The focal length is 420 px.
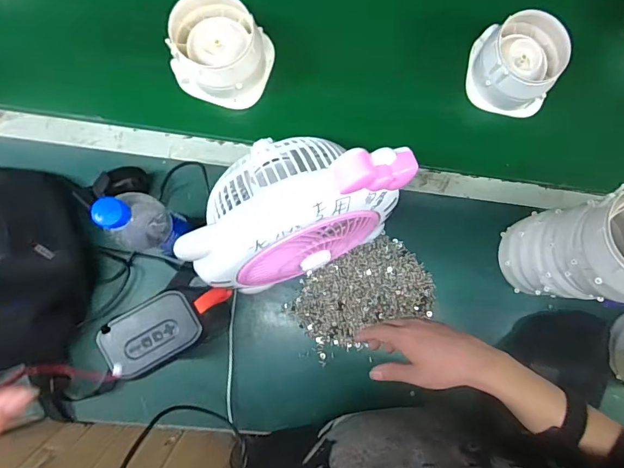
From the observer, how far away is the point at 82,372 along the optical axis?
0.64 meters

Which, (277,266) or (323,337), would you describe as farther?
(323,337)

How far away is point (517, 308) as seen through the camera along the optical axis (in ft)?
2.13

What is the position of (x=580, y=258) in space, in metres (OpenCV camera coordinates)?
(0.311, 0.028, 0.454)

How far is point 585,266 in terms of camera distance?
442mm

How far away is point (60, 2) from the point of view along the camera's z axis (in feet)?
2.62

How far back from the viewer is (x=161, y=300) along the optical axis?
1.683 feet

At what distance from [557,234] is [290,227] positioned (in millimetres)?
340

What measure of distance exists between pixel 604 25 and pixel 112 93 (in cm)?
94.4

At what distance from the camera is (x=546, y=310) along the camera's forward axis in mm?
641

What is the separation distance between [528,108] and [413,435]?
21.56 inches

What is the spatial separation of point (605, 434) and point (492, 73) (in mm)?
503

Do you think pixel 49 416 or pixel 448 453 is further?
pixel 49 416

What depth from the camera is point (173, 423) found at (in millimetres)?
643

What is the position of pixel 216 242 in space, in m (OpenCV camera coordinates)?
(-0.092, 0.009, 0.440)

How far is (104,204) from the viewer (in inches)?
17.30

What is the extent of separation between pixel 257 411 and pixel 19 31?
758 millimetres

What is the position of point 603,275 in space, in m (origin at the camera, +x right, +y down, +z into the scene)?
(0.315, 0.045, 0.419)

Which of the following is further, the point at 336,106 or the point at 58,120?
the point at 336,106

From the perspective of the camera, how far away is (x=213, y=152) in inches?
26.32

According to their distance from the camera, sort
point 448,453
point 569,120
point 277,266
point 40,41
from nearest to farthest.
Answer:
point 448,453 → point 277,266 → point 40,41 → point 569,120

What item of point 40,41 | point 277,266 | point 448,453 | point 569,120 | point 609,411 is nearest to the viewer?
point 448,453

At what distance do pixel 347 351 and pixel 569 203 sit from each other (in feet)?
1.44
